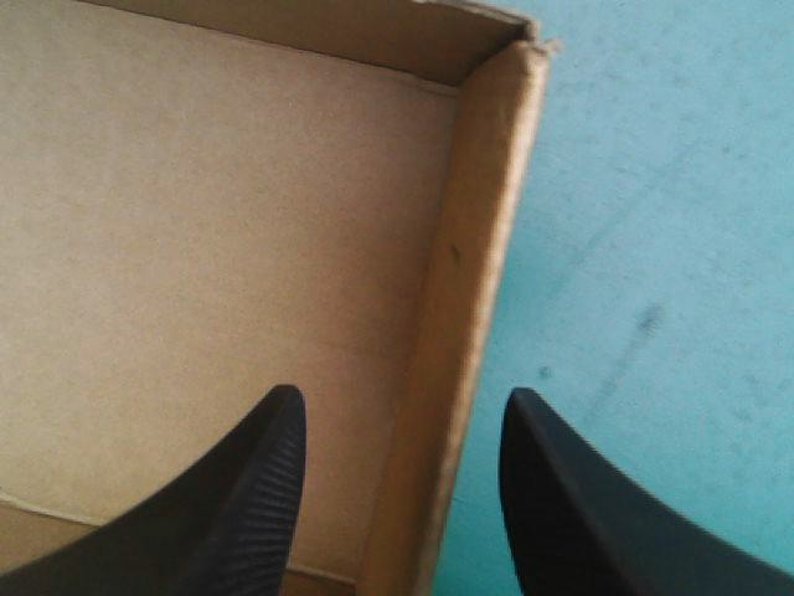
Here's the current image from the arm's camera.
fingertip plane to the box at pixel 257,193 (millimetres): 90
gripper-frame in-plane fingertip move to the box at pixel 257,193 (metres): left 0.046; up 0.026
